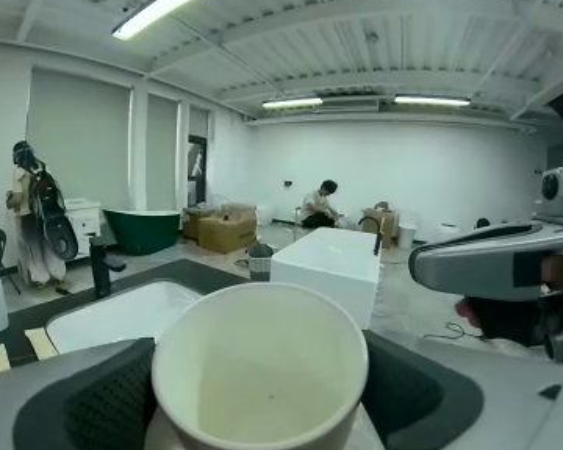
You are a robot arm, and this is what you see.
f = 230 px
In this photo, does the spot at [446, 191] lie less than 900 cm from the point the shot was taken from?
yes

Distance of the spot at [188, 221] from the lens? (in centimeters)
365 cm

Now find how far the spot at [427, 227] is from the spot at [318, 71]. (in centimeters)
343 cm

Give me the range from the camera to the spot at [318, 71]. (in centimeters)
322 cm

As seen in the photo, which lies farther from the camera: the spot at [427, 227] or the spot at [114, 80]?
the spot at [427, 227]

